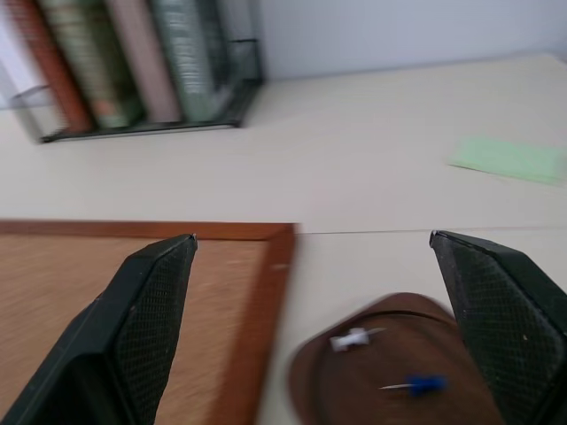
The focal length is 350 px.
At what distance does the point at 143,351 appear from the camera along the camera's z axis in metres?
0.066

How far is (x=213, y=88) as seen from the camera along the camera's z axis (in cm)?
43.5

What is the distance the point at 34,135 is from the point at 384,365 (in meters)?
0.551

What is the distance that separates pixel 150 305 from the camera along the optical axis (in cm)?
6.9

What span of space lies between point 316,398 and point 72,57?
0.473 metres

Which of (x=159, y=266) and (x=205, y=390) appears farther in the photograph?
(x=205, y=390)

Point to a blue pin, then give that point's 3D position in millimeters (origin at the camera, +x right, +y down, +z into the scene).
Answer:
(417, 384), at (59, 73, 147)

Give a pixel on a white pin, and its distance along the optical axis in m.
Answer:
[352, 338], 0.167 m

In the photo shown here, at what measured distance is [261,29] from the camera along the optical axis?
517 mm

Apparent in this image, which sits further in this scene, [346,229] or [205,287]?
[346,229]

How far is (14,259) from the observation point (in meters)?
0.253

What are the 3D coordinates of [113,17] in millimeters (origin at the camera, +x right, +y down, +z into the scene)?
(-192, -228, 400)

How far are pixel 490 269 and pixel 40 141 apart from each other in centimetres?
55.6

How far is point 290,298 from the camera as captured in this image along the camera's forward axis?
8.08 inches

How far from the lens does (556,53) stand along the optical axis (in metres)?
0.499

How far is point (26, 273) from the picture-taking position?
239 millimetres

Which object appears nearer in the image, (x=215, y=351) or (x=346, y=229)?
(x=215, y=351)

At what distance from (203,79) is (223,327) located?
1.060 ft

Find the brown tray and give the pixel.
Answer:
(399,362)

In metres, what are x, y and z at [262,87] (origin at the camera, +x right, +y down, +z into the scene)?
(-0.025, -0.191, 0.529)
